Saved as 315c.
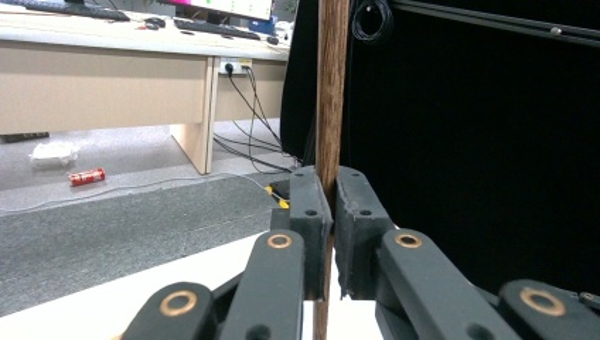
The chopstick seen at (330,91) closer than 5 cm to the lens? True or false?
False.
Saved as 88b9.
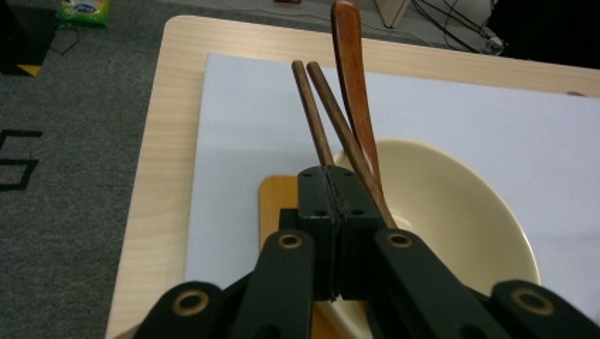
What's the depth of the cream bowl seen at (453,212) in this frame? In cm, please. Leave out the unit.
19.2
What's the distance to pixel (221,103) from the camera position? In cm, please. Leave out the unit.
25.5
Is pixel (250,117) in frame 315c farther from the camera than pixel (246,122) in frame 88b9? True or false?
True.
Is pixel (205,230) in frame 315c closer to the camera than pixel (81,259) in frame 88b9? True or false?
False.
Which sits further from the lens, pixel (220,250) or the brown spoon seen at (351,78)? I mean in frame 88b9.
pixel (220,250)
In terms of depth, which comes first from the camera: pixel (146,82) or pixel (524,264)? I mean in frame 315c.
pixel (524,264)
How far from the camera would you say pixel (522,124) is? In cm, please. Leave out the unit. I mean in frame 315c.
96.9
